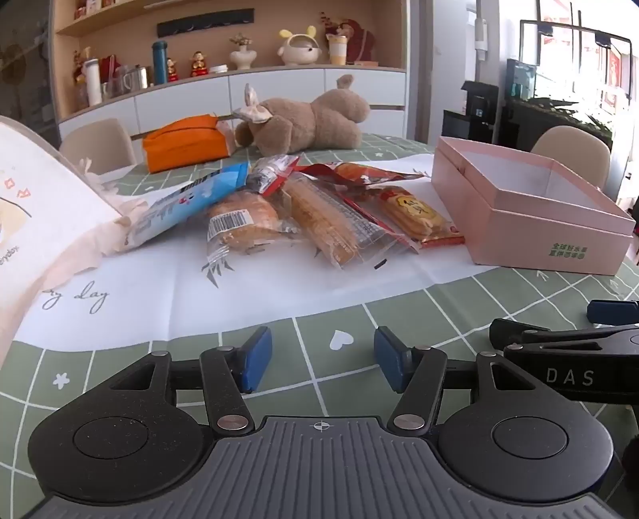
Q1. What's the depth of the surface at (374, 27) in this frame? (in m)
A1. 1.248

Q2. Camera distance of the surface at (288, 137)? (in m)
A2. 0.442

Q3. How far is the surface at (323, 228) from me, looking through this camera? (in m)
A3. 0.217

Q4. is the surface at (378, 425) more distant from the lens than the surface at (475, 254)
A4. No.

